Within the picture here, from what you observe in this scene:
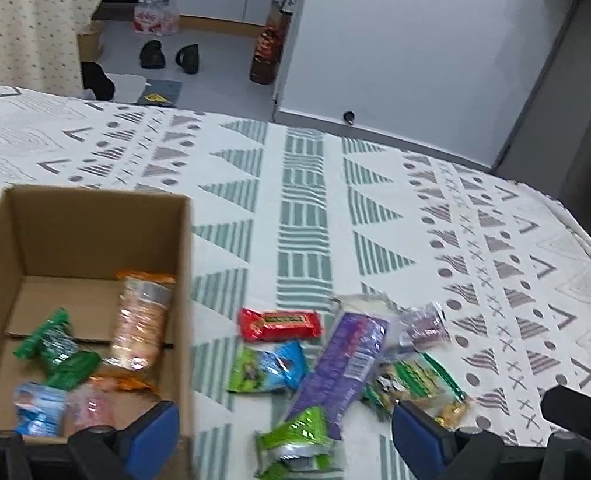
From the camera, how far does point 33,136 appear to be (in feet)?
1.796

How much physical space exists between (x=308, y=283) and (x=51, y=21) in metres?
0.815

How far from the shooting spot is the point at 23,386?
0.235m

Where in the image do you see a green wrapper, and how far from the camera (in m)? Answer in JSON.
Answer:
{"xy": [55, 350], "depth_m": 0.265}

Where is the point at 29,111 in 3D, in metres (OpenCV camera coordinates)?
(-0.427, -0.226, 0.592)

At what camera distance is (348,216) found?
0.525 meters

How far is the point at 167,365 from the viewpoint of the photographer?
309 millimetres

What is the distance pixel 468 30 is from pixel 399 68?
0.307 m

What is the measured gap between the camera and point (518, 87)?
1494 millimetres

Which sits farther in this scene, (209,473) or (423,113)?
(423,113)

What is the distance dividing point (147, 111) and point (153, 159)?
0.462ft

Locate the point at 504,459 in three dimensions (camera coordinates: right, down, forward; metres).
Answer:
(0.048, 0.047, 0.080)

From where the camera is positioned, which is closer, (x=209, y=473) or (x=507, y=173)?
(x=209, y=473)

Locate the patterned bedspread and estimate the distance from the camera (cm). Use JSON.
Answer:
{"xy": [408, 207], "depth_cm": 56.8}

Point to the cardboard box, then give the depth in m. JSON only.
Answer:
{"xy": [58, 318], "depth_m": 0.291}

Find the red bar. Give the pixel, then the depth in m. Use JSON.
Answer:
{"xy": [280, 323], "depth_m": 0.361}

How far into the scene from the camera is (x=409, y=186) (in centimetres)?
61.0

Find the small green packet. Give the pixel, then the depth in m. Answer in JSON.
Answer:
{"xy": [294, 443], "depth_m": 0.258}

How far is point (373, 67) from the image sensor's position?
151.3 cm

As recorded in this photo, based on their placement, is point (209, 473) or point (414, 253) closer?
point (209, 473)

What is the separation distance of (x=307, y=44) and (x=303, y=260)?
1.252 m

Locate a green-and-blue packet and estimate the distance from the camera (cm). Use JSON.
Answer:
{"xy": [271, 367], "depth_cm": 31.6}

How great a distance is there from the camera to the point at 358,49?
4.825ft
